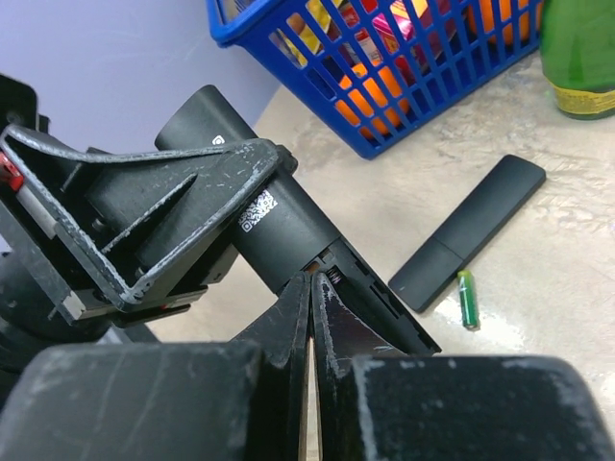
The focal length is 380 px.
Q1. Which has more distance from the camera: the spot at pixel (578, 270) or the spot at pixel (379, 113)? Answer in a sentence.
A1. Of the spot at pixel (379, 113) and the spot at pixel (578, 270), the camera is farther from the spot at pixel (379, 113).

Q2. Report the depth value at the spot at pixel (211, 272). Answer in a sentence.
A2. In this image, the depth of the spot at pixel (211, 272) is roughly 18.1 centimeters.

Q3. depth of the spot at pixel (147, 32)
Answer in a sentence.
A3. The z-distance from the camera to the spot at pixel (147, 32) is 46.4 centimeters.

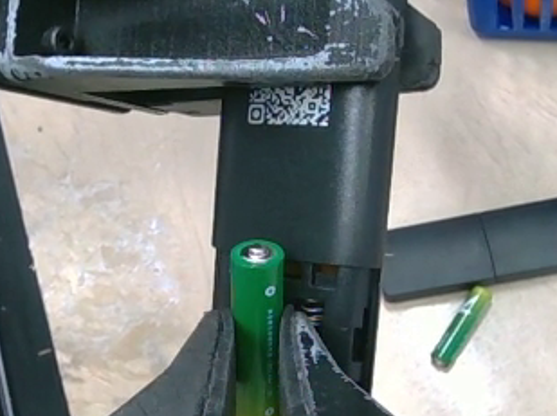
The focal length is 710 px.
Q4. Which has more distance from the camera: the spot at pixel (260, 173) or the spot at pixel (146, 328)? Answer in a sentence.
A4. Of the spot at pixel (146, 328) and the spot at pixel (260, 173), the camera is farther from the spot at pixel (146, 328).

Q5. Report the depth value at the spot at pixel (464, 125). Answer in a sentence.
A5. In this image, the depth of the spot at pixel (464, 125) is roughly 40.7 centimeters.

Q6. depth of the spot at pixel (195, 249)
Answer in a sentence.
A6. The z-distance from the camera to the spot at pixel (195, 249) is 40.5 centimeters.

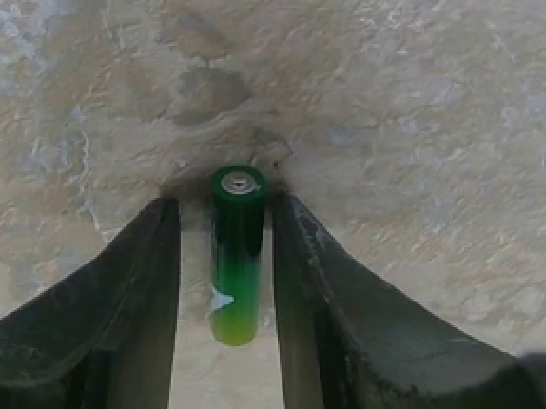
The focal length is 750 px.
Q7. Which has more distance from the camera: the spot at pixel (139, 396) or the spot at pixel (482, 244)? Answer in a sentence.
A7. Of the spot at pixel (482, 244) and the spot at pixel (139, 396), the camera is farther from the spot at pixel (482, 244).

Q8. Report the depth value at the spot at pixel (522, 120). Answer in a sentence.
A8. In this image, the depth of the spot at pixel (522, 120) is roughly 14.1 centimeters.

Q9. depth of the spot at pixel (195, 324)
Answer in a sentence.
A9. The z-distance from the camera to the spot at pixel (195, 324) is 17.4 centimeters.

